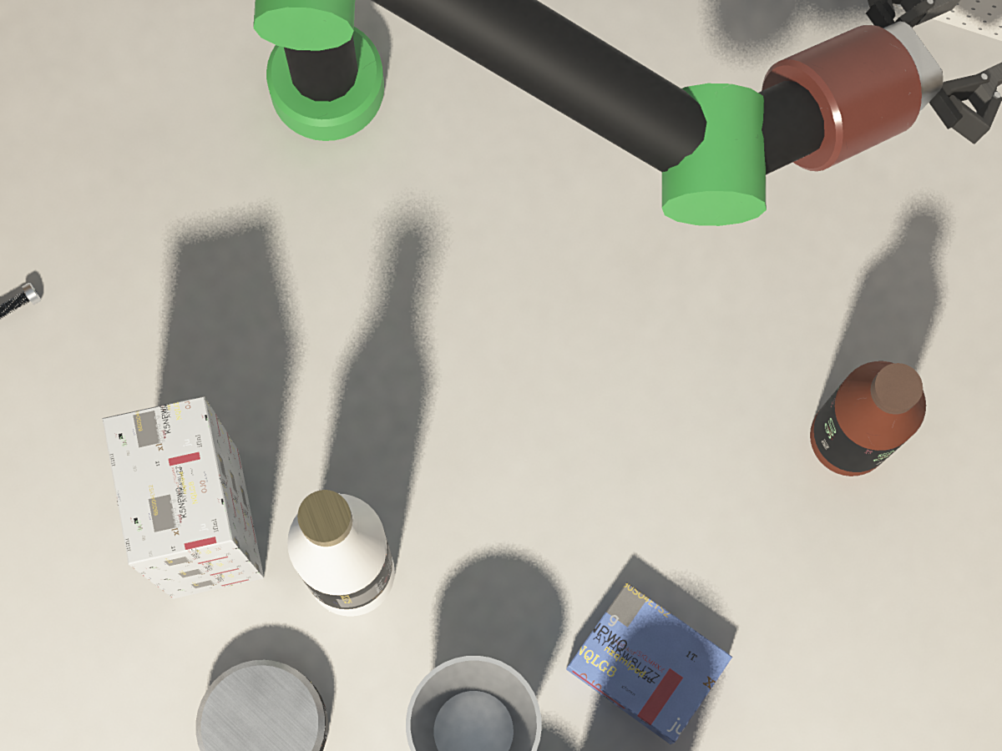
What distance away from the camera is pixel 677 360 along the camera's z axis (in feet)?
4.152

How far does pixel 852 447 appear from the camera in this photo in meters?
1.173

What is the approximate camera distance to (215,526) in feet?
3.492

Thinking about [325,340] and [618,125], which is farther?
[325,340]

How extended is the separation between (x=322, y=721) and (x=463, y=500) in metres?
0.182

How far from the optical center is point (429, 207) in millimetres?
1291

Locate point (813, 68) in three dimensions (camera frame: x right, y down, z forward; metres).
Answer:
(0.193, -0.190, 1.099)

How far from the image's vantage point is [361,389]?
1257 mm

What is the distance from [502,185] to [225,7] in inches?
9.84

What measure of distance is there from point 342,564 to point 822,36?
1.857 ft

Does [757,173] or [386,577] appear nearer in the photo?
[757,173]

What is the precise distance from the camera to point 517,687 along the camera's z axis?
1136 mm

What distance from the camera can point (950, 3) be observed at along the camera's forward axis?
3.912ft

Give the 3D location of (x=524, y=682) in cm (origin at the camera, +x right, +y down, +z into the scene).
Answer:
(1.5, 19.3, 112.0)

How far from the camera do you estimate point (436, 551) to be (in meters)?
1.229

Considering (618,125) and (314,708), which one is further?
(314,708)

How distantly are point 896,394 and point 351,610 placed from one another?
38.4cm

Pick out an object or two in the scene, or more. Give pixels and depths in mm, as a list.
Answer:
- bottle (341, 552): 1042 mm
